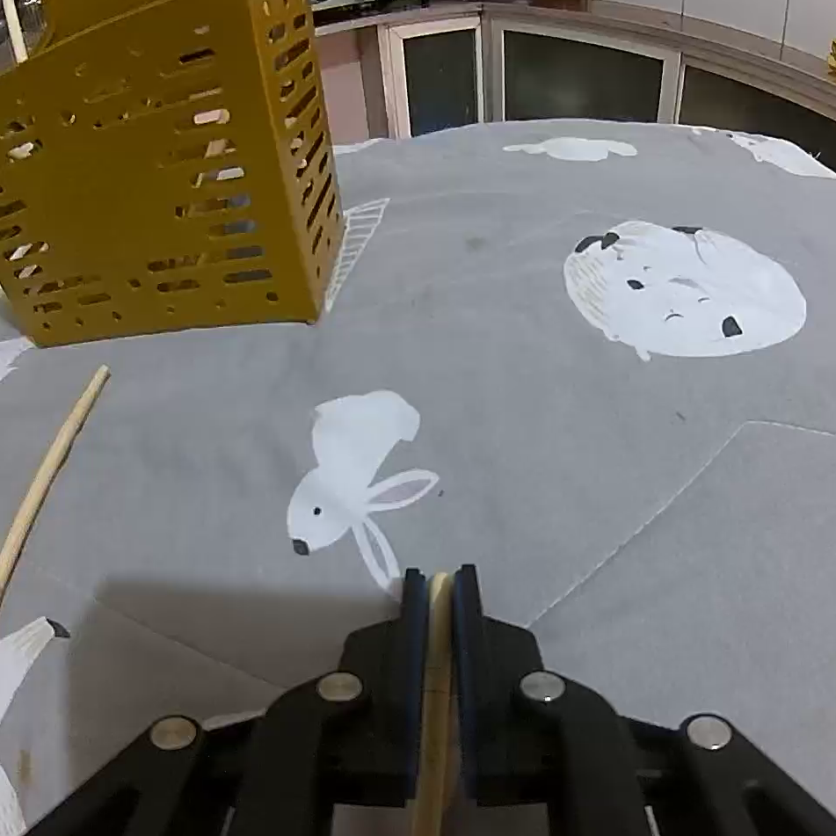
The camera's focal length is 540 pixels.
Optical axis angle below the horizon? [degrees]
49°.
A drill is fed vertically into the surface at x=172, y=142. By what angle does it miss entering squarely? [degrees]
90°.
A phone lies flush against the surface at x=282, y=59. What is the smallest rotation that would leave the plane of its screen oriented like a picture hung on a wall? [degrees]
0°.
